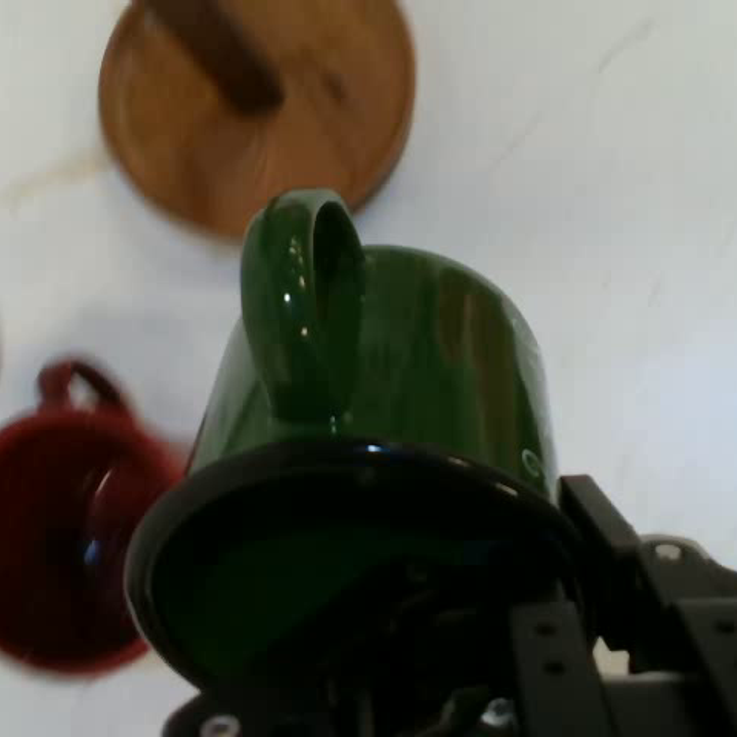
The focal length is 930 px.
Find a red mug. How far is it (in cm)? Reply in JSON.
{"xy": [43, 553], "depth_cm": 39.4}
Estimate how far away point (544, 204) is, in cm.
40.4
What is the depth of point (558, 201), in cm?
40.2
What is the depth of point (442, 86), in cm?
42.3
